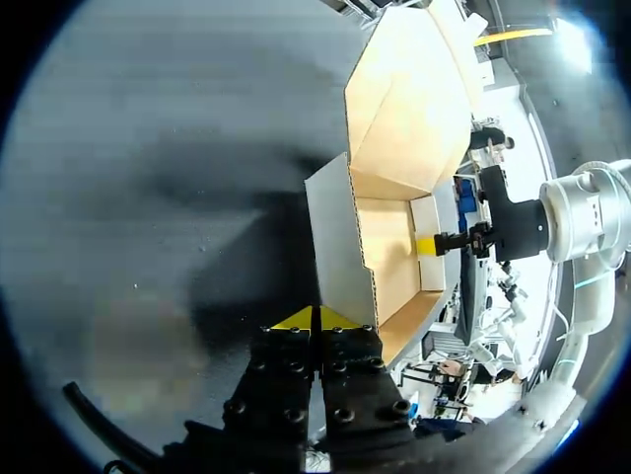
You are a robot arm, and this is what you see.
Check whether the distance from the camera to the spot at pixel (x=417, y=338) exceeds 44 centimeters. no
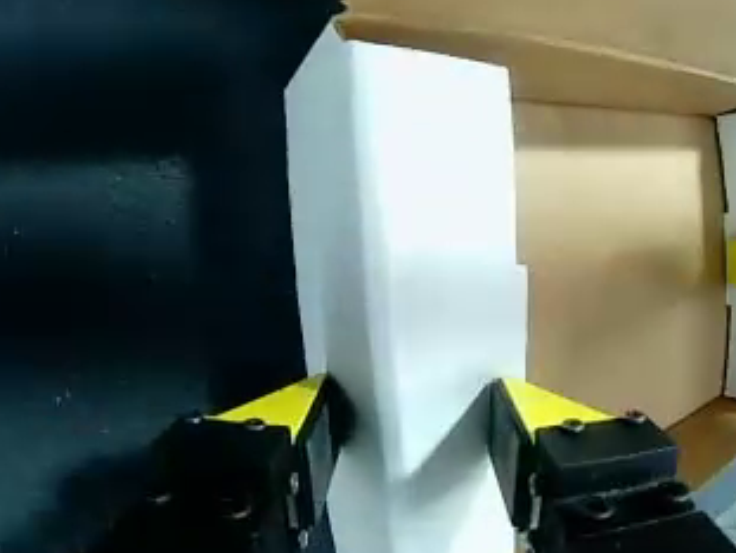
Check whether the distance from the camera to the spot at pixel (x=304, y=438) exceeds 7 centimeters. yes
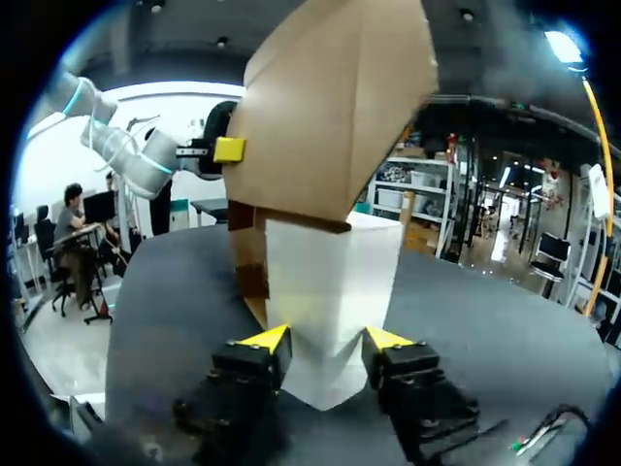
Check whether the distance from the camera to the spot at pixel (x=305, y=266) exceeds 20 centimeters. no
